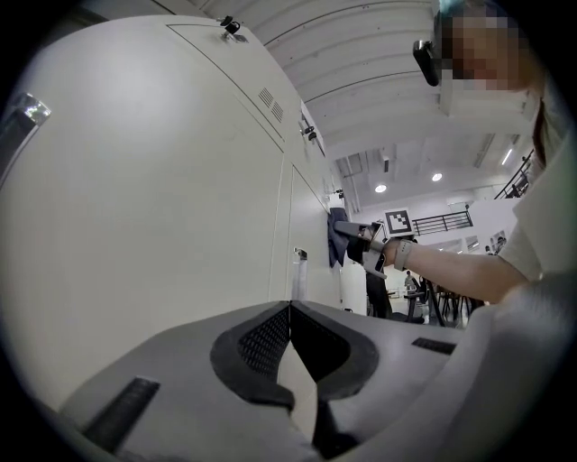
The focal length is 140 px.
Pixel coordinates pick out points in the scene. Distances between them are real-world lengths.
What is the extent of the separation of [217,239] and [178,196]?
1.62 inches

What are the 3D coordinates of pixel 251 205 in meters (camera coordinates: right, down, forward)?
(-0.038, -0.026, 0.131)

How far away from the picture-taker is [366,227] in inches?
11.64

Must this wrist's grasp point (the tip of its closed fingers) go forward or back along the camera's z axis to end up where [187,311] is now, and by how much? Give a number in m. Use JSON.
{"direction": "back", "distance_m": 0.044}

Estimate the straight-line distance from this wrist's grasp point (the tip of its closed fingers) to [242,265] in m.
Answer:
0.054

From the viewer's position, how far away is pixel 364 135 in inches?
49.17

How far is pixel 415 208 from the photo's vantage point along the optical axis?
15.631 feet

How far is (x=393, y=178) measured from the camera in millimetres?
4384

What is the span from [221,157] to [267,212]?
73 mm

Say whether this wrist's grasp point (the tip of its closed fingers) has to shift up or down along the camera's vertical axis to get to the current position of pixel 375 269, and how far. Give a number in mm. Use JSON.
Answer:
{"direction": "down", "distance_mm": 32}

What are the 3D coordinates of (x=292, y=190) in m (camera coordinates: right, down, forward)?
(0.005, -0.065, 0.213)

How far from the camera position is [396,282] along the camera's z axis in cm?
521.7

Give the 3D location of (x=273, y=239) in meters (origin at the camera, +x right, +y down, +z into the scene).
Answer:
(-0.018, 0.009, 0.154)

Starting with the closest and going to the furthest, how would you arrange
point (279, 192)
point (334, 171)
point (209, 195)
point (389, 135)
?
1. point (209, 195)
2. point (279, 192)
3. point (334, 171)
4. point (389, 135)

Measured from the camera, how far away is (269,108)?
0.630 ft

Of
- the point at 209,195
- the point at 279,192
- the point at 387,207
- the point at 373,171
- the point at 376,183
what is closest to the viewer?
the point at 209,195

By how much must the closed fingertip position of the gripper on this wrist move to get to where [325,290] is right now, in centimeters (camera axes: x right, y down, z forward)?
(7.0, 7.4, 16.7)

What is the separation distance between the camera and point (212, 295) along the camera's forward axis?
0.272 ft

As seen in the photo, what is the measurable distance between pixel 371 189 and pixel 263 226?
6.410 m

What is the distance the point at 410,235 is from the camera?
9.16 inches

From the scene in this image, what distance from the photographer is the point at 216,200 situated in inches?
3.88

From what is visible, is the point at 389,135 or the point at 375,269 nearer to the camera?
the point at 375,269

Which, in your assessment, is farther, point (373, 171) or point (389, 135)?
point (373, 171)

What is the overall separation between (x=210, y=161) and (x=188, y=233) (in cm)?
6.1

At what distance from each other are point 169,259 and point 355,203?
681.5cm

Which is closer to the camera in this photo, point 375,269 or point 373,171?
point 375,269

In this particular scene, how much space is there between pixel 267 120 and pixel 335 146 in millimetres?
1600
